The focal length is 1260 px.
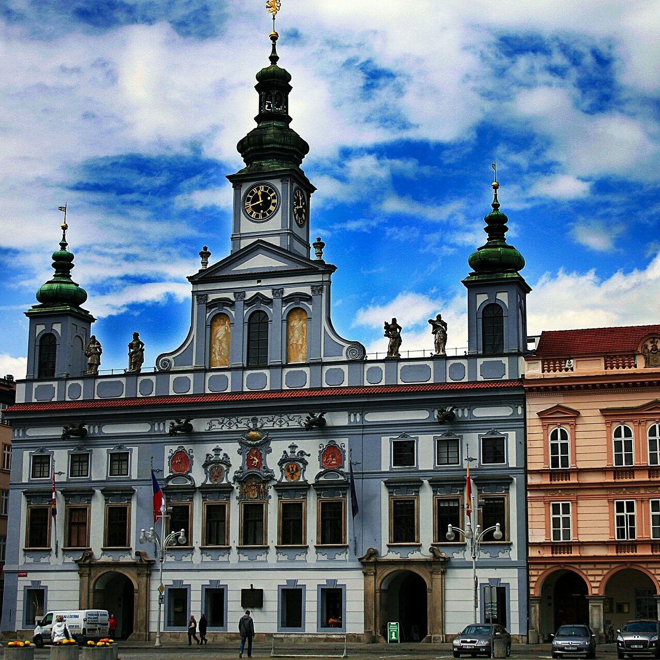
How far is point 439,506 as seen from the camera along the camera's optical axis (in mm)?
62031

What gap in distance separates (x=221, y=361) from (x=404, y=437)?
11173 millimetres

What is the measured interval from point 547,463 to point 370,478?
8.93 m

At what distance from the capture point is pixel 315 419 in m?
64.1

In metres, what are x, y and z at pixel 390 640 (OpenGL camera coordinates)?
(2.80, -14.43, -58.44)

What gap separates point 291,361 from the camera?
218ft

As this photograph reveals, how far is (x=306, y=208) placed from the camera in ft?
234

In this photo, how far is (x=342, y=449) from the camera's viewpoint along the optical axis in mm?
64125

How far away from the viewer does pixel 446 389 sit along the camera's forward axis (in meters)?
62.8

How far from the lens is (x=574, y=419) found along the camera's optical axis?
61000mm

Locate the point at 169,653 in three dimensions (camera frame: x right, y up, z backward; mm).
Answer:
(-6806, -13710, -53219)

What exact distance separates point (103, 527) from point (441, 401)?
1942 centimetres

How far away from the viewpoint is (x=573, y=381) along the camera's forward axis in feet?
200

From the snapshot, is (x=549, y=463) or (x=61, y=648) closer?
(x=61, y=648)

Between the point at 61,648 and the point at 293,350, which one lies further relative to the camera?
the point at 293,350

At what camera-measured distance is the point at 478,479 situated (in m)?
61.5

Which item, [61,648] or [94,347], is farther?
[94,347]

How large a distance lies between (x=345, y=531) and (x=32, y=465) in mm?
18758

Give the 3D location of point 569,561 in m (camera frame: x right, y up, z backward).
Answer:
(11.37, -10.98, -59.62)

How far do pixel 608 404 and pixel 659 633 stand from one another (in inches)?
589

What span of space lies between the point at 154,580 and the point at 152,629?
254 cm
